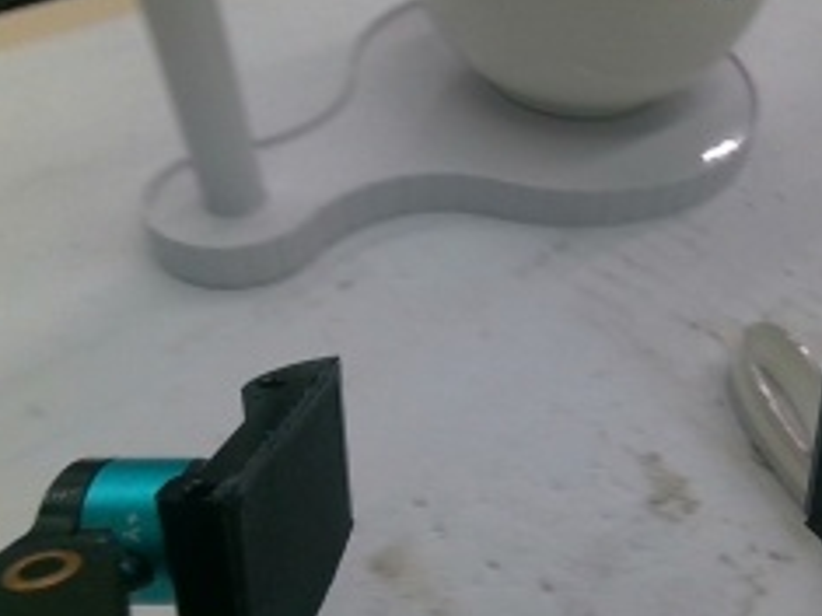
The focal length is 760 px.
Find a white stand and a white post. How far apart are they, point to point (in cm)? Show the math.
White stand: pixel (417, 145), depth: about 27.6 cm
White post: pixel (229, 187), depth: about 23.8 cm
Difference across the image: about 6.0 cm
Depth difference = 27.6 - 23.8 = 3.8 cm
Total distance = sqrt(difference across the image^2 + depth difference^2) = sqrt(6.0^2 + 3.8^2) = 7.1 cm
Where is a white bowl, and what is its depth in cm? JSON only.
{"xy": [589, 47], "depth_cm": 25.1}
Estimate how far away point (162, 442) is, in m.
0.204
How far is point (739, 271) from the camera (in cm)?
26.5
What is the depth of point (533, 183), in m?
0.266
